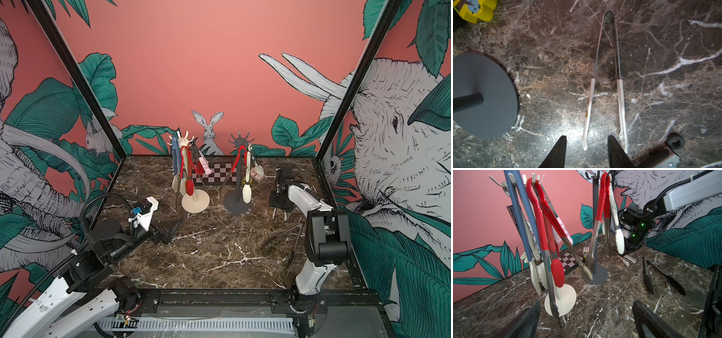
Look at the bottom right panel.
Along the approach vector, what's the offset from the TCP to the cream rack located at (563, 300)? approximately 21.2 centimeters
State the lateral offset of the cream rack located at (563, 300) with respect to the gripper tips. 9.3 centimeters to the left
